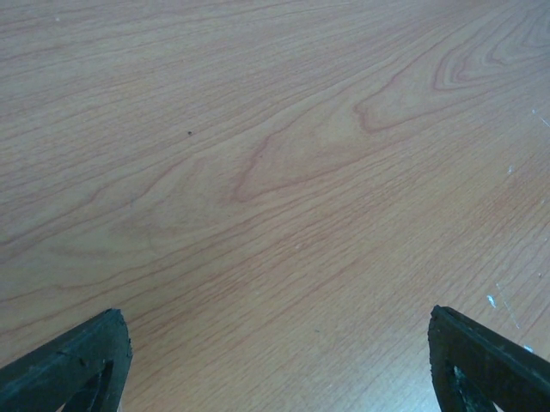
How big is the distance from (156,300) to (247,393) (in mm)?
56

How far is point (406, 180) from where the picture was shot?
0.725ft

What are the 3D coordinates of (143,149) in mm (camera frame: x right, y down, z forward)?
(-64, -29, 168)

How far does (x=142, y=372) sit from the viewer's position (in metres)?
0.134

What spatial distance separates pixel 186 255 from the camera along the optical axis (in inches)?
6.16

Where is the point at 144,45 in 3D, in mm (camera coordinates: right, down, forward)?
(-72, -92, 190)

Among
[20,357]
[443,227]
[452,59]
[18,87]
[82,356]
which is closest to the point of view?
[82,356]

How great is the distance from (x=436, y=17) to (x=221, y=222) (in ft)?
0.958

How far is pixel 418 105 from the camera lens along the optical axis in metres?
0.254

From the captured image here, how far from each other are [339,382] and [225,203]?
0.103 meters

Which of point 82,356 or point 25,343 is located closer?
point 82,356

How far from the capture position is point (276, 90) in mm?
211

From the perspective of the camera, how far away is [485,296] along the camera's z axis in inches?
8.18

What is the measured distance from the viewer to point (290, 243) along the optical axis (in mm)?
176

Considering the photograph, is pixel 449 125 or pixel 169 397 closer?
pixel 169 397

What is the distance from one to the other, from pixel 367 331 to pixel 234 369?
7.1cm

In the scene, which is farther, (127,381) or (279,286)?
(279,286)

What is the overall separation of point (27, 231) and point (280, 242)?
112 millimetres

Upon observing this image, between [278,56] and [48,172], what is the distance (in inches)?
6.05

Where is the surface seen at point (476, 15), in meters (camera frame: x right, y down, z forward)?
(0.207, -0.195, 0.337)

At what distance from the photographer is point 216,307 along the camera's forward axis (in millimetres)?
152

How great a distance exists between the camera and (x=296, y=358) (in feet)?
0.512

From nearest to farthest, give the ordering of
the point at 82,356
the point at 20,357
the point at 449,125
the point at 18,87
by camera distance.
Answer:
the point at 82,356
the point at 20,357
the point at 18,87
the point at 449,125
